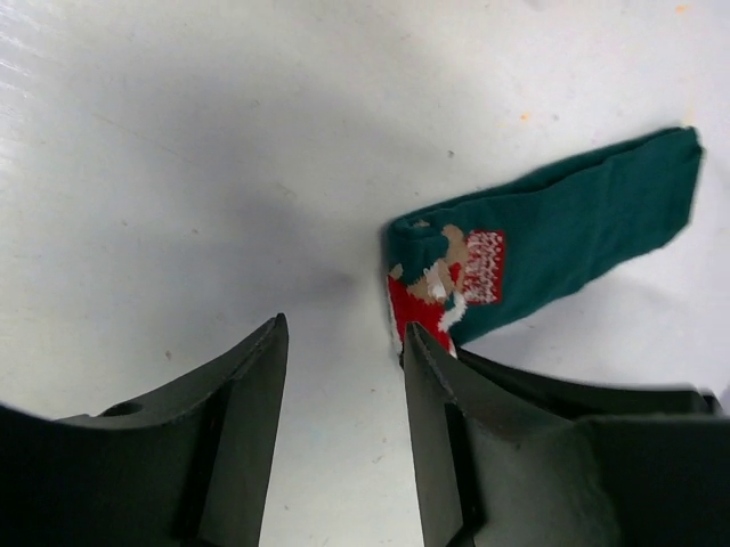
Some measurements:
The left-right offset of the green sock at [480, 259] with respect to the end effector is 62 mm to the right.
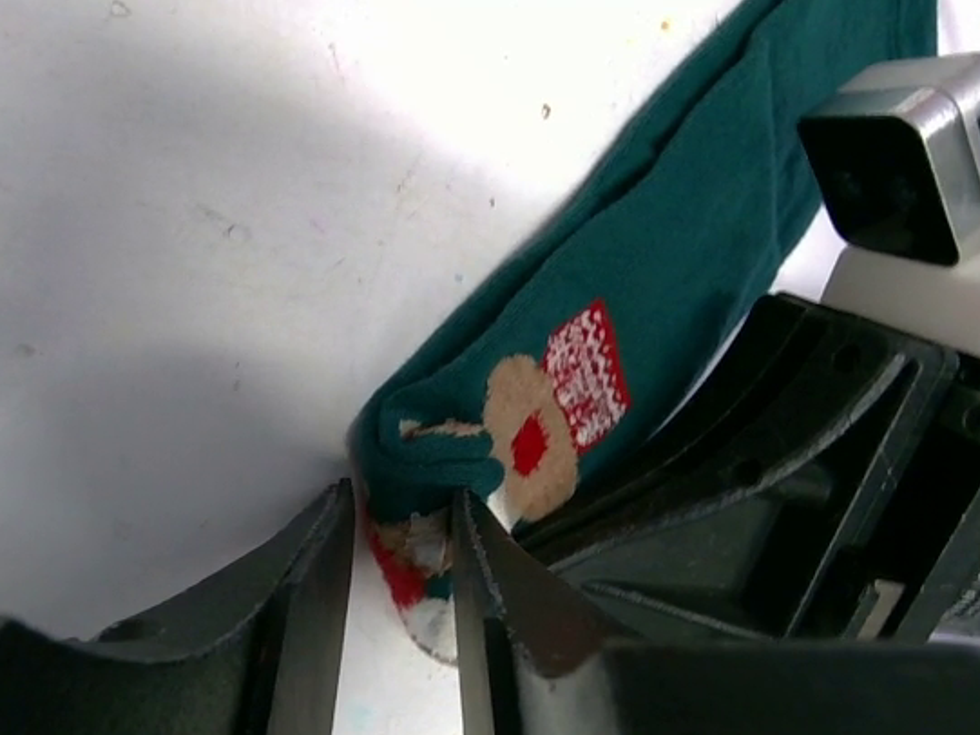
The left-right offset of the sock at [589, 332] with respect to the end effector is 45 mm to the right.
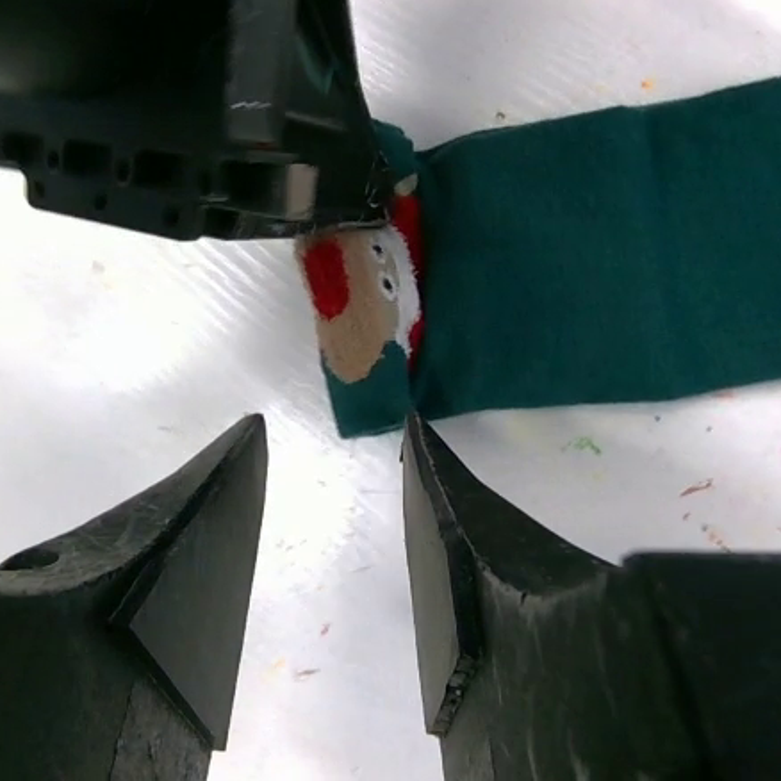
The left-right offset of the sock at [712, 241] with respect to the end effector is 104 mm to the right.
